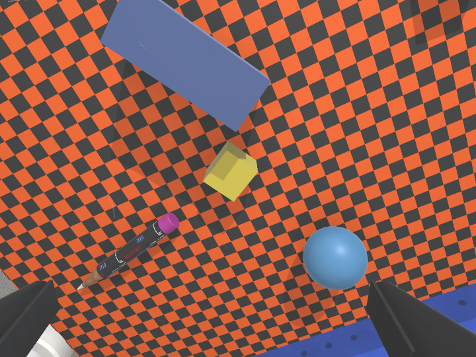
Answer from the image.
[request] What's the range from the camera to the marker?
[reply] 30.8 cm
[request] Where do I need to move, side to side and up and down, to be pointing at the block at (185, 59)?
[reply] 2.5 cm to the left, 7.4 cm up
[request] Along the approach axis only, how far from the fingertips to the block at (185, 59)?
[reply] 12.9 cm
